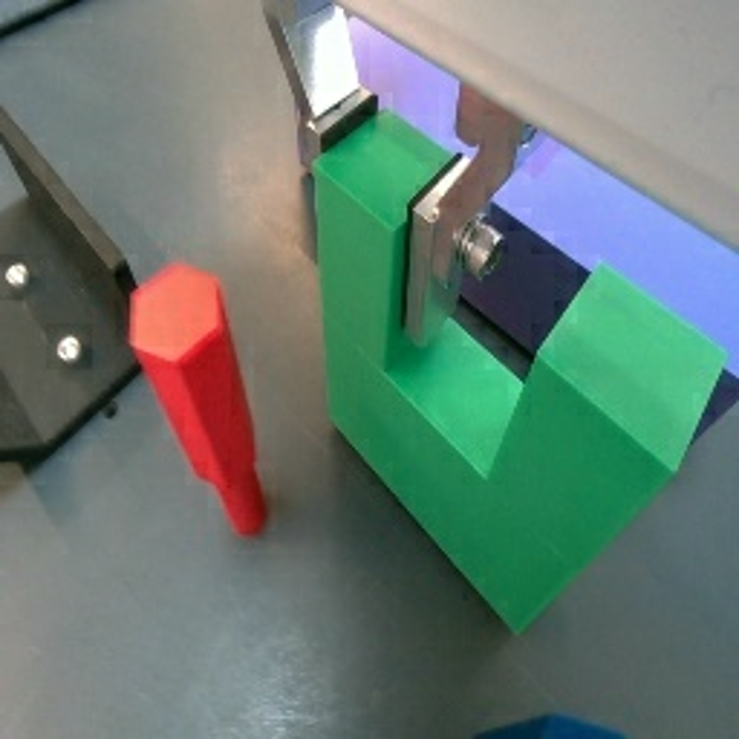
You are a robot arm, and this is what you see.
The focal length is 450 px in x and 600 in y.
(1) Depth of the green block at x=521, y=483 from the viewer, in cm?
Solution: 12 centimetres.
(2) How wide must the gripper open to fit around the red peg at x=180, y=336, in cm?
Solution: 2 centimetres.
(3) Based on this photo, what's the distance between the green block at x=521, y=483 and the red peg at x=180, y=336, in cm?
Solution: 9 centimetres.
